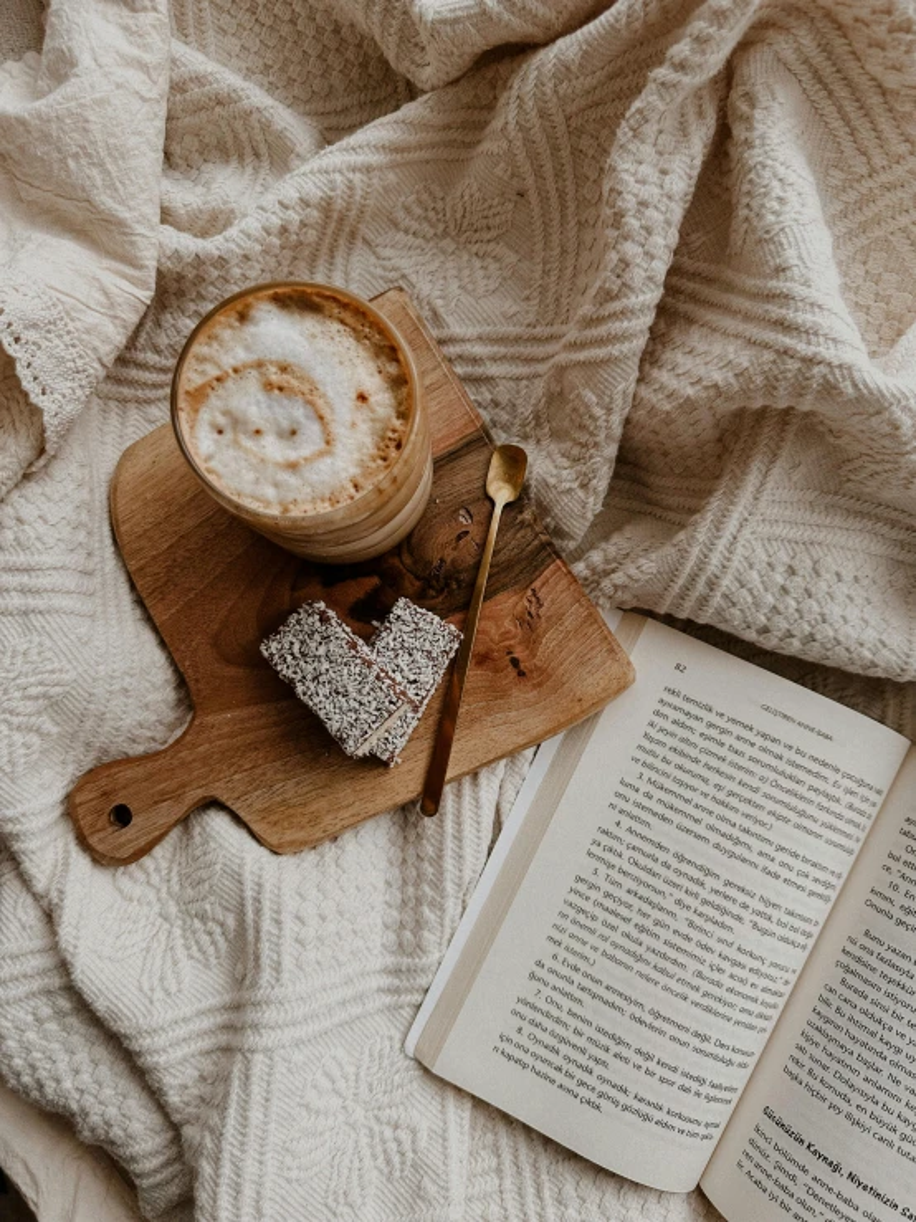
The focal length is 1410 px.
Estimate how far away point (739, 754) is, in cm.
55.2
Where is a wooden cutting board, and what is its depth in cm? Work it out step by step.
Location: (268, 582)
Endpoints: (70, 796), (556, 558)
Size in pixels = √((556 - 70)² + (796 - 558)²) = 541 px
Real size ≈ 21.1 cm
Depth = focal length × real size / size in pixels = 1410 × 21.1 / 541 = 55.0 cm
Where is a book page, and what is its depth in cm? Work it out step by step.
Location: (655, 910)
Endpoints: (541, 1128), (779, 682)
Size in pixels = √((779 - 541)² + (1128 - 682)²) = 506 px
Real size ≈ 19.8 cm
Depth = focal length × real size / size in pixels = 1410 × 19.8 / 506 = 55.2 cm
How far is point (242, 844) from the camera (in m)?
0.543
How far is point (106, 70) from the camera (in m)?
0.537
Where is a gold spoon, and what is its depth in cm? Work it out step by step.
Location: (500, 498)
Endpoints: (427, 812), (513, 445)
Size in pixels = √((513 - 427)² + (812 - 445)²) = 377 px
Real size ≈ 14.8 cm
Depth = focal length × real size / size in pixels = 1410 × 14.8 / 377 = 55.4 cm
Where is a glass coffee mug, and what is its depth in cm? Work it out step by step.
Location: (305, 420)
Endpoints: (225, 301), (391, 546)
Size in pixels = √((391 - 225)² + (546 - 301)²) = 296 px
Real size ≈ 10.1 cm
Depth = focal length × real size / size in pixels = 1410 × 10.1 / 296 = 48.1 cm
